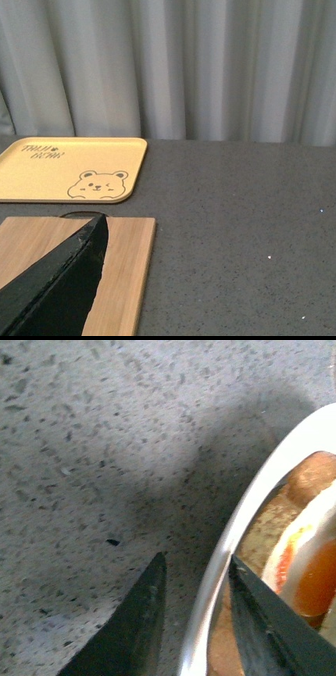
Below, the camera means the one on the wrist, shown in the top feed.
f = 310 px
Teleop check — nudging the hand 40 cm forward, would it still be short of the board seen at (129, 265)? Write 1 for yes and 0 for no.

0

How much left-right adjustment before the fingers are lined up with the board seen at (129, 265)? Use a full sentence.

The left-right offset of the board seen at (129, 265) with respect to the end effector is 10.6 cm to the left.

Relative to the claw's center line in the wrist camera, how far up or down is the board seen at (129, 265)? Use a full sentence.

Relative to where the jaws point in the wrist view, the board seen at (129, 265) is 26.1 cm down.

